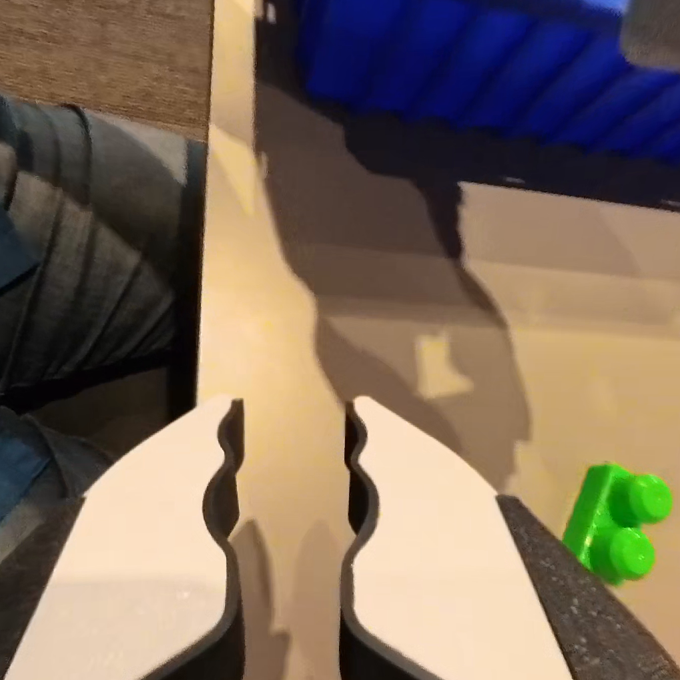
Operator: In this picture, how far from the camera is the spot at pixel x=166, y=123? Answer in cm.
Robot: Depth: 117.9 centimeters.
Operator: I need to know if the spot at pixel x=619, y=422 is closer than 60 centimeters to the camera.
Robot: Yep.
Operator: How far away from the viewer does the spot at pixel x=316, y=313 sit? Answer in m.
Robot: 0.301 meters or so.
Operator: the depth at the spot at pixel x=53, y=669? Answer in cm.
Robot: I'd say 5.8 centimeters.
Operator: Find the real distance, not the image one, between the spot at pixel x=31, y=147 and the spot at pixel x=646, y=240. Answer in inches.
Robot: Estimated: 17.2 inches.
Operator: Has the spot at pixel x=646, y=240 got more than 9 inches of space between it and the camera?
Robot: Yep.
